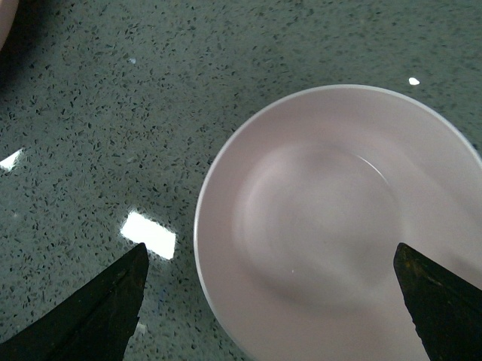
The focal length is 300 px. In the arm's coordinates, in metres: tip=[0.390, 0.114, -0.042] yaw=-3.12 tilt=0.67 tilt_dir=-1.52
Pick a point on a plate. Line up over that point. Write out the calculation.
Plate: pixel (340, 173)
Spot straight below the gripper: (258, 242)
Gap right in the picture ~ 0.043 m
Gap up in the picture ~ 0.036 m
Picture right, in the arm's axes = (cos(yaw), sin(yaw)) = (cos(-3.12), sin(-3.12)) = (-1.000, -0.022)
Picture up, in the arm's axes = (-sin(yaw), cos(yaw)) = (0.022, -1.000)
Move = gap right * picture right + gap up * picture up = 0.043 * (-1.000, -0.022) + 0.036 * (0.022, -1.000) = (-0.042, -0.037) m
Goal = tip + move = (0.390, 0.114) + (-0.042, -0.037) = (0.348, 0.077) m
Distance to move = sqrt((-0.042)**2 + (-0.037)**2) = 0.056 m
Lined up to begin with (within 0.02 m)? 0.056 >= 0.02, so no
